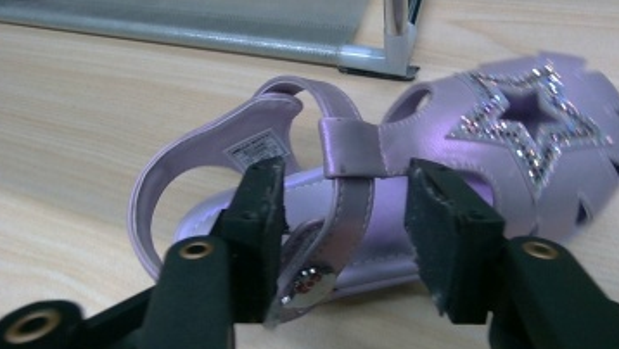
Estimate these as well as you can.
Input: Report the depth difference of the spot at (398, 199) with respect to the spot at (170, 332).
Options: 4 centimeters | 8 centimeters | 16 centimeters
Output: 8 centimeters
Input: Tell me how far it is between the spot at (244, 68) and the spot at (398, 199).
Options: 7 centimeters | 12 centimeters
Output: 12 centimeters
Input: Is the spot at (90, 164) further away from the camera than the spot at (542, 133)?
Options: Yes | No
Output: Yes
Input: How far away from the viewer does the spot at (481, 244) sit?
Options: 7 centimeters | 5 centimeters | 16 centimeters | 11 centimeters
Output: 7 centimeters
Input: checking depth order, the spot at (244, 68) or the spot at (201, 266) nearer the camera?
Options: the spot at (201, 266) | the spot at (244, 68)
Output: the spot at (201, 266)
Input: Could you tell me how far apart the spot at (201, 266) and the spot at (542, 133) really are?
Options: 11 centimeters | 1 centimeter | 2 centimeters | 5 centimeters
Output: 11 centimeters
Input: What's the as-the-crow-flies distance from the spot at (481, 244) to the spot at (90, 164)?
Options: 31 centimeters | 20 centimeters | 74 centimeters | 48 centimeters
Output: 20 centimeters
